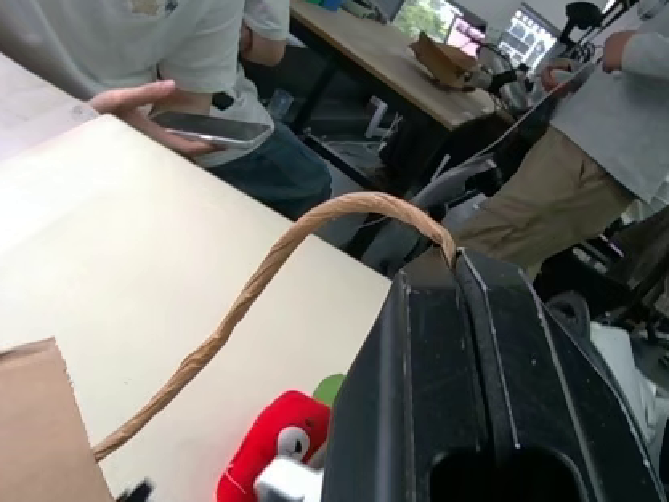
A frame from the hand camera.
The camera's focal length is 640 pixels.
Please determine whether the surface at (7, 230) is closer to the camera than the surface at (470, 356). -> No
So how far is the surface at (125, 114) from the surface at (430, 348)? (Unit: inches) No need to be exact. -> About 29 inches.
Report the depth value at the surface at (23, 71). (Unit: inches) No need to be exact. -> Maybe 26 inches.
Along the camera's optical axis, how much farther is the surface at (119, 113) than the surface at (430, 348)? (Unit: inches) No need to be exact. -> The surface at (119, 113) sits 27 inches further back.
